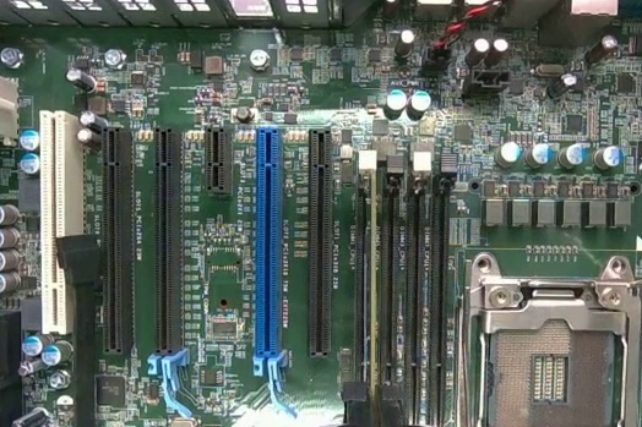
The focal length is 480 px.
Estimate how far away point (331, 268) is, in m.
0.198
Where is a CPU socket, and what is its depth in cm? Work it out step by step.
Pixel: (558, 360)
Edges: (472, 365), (641, 365)
Apparent size = 641 − 472 = 169 px
True size ≈ 7.1 cm
Depth = focal length × true size / apparent size = 480 × 7.1 / 169 = 20.2 cm
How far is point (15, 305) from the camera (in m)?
0.198
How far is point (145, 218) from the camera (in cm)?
19.7
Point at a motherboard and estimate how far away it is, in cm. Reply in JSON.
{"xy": [319, 215], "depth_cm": 19.4}
